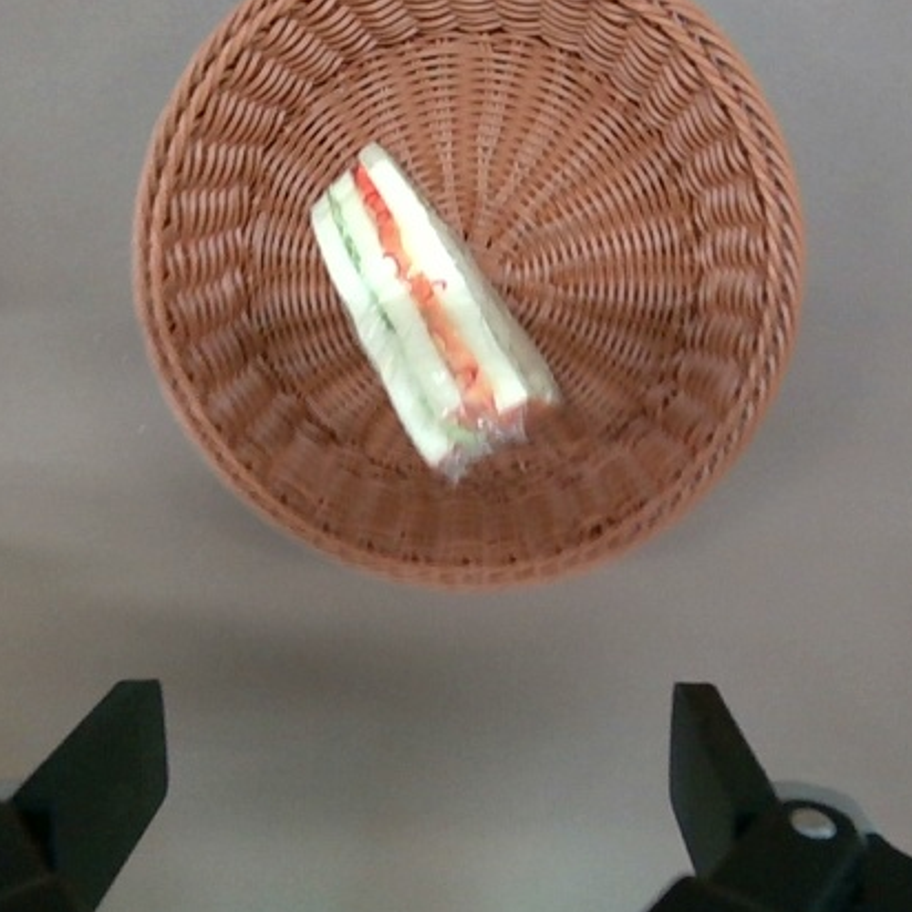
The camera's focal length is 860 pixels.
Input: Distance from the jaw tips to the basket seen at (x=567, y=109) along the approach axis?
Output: I'd say 256 millimetres.
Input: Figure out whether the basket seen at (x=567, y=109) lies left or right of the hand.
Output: Should be right.
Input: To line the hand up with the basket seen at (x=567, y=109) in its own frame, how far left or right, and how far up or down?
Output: It's 50 millimetres to the right and 153 millimetres up in the gripper's frame.
